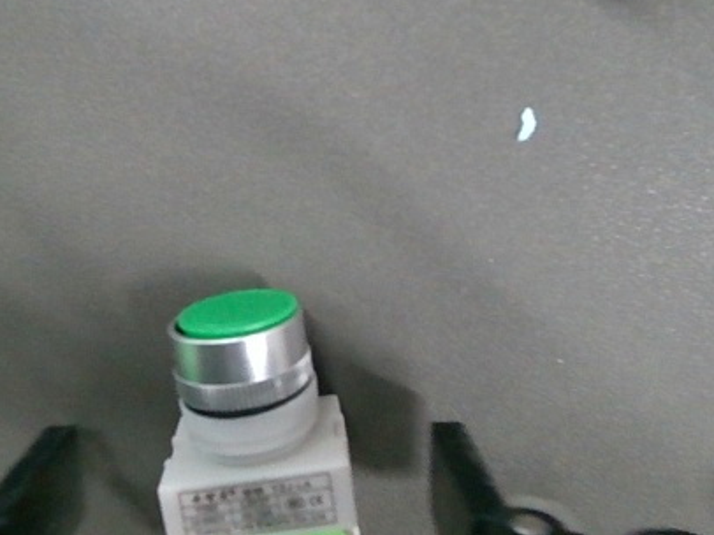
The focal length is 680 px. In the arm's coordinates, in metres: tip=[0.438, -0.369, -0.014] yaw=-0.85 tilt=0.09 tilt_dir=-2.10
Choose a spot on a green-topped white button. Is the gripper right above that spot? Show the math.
Green-topped white button: pixel (255, 446)
Spot straight below the gripper: (257, 476)
Error right in the picture ≈ 0.002 m
Error up in the picture ≈ 0.025 m
Picture right, in the arm's axes = (cos(yaw), sin(yaw)) = (cos(-0.85), sin(-0.85)) = (0.660, -0.751)
Picture up, in the arm's axes = (-sin(yaw), cos(yaw)) = (0.751, 0.660)
Move = error right × picture right + error up × picture up = 0.002 × (0.660, -0.751) + 0.025 × (0.751, 0.660) = (0.020, 0.015) m
Target = tip + move = (0.438, -0.369) + (0.020, 0.015) = (0.458, -0.354) m
Length of the move = √(0.020² + 0.015²) = 0.025 m
Lined up (within 0.02 m)? 0.025 ≥ 0.02, so no
